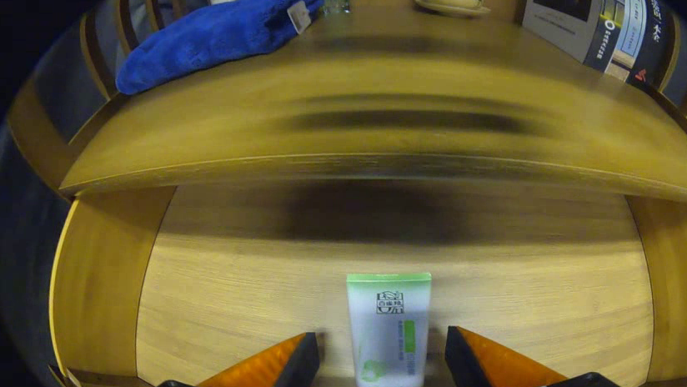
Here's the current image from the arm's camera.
Is the countertop at (390, 128) nearer to the camera than the drawer at (529, 286), or the other way round?
The countertop.

What's the z-distance of the spot at (459, 106) from the camera, in centimeters?
10.3 cm.

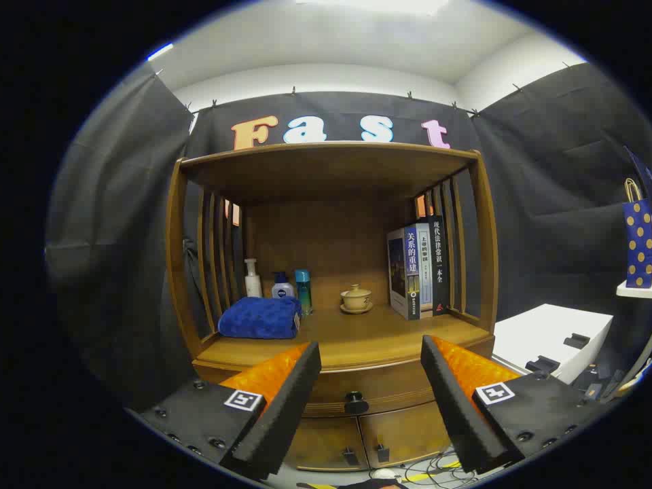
Is the dark round knob at (356, 404) nearer to the camera than the folded blue towel at (259, 317), or the other way round?
The dark round knob.

What's the z-distance of the brown wooden cabinet at (334, 176) from the camera, in centimeters?
50.5 cm.

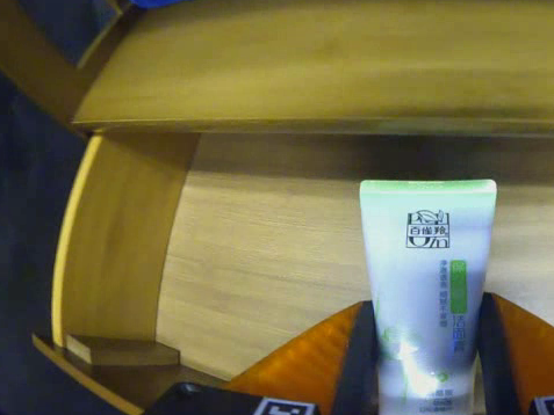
Is the wooden countertop at (475, 38) nearer to the camera than the white-and-green tube at (427, 306), or the other way round?
The white-and-green tube.

What's the z-distance of the spot at (551, 217) from the camera, in centimeters?
20.4 cm.

